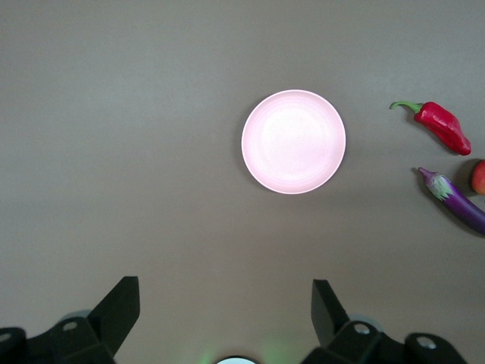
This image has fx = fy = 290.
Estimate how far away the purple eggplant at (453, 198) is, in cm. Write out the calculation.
Actual size ~ 3.9 cm
Opposite edges: (446, 207), (460, 191)
Size in pixels = sqrt((460 - 446)**2 + (207 - 191)**2) = 21 px
Distance from the camera = focal length * actual size / size in pixels = 290 * 3.9 / 21 = 53.9 cm
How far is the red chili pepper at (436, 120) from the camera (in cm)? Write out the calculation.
Actual size ~ 14.5 cm
Opposite edges: (408, 101), (470, 144)
Size in pixels = sqrt((470 - 408)**2 + (144 - 101)**2) = 75 px
Distance from the camera = focal length * actual size / size in pixels = 290 * 14.5 / 75 = 56.1 cm
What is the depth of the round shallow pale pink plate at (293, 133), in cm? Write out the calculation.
Actual size ~ 19.8 cm
Opposite edges: (293, 89), (293, 193)
Size in pixels = 193 - 89 = 104 px
Distance from the camera = focal length * actual size / size in pixels = 290 * 19.8 / 104 = 55.2 cm
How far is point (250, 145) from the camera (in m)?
0.57
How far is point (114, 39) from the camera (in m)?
0.55
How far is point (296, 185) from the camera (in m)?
0.59
